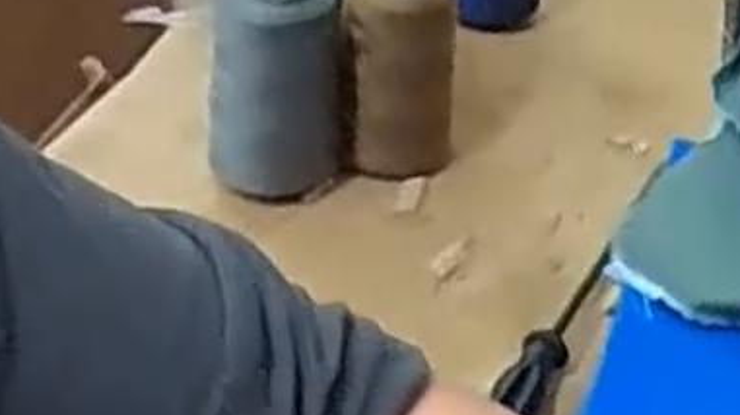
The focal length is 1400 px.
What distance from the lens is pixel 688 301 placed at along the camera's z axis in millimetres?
643

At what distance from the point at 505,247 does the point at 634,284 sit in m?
0.080

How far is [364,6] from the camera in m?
0.706

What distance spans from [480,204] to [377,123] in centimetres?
6.9

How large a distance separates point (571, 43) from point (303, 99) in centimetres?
22.3

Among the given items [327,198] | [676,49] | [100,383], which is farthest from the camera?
[676,49]

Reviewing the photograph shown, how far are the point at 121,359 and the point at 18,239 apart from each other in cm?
3.3

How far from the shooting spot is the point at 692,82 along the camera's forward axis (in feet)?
2.644

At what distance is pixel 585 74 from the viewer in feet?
2.723

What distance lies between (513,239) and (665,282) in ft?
0.301

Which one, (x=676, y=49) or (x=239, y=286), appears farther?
(x=676, y=49)

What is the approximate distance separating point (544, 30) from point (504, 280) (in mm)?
222

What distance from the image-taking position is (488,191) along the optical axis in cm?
74.1

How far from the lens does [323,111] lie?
697 millimetres

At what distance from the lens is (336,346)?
0.321 m

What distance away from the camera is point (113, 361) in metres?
0.292

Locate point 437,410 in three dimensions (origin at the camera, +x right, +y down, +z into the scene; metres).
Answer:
(0.016, 0.047, 0.325)

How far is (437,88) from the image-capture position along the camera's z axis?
2.328 feet

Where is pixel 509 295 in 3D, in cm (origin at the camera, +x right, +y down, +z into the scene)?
(7.1, 4.5, 71.4)

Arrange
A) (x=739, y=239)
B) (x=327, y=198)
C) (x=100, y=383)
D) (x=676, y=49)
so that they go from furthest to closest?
(x=676, y=49)
(x=327, y=198)
(x=739, y=239)
(x=100, y=383)

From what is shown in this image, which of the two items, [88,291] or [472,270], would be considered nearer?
[88,291]

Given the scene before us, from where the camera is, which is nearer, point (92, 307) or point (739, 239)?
point (92, 307)

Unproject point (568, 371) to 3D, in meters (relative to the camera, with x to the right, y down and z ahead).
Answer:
(0.091, 0.076, 0.649)
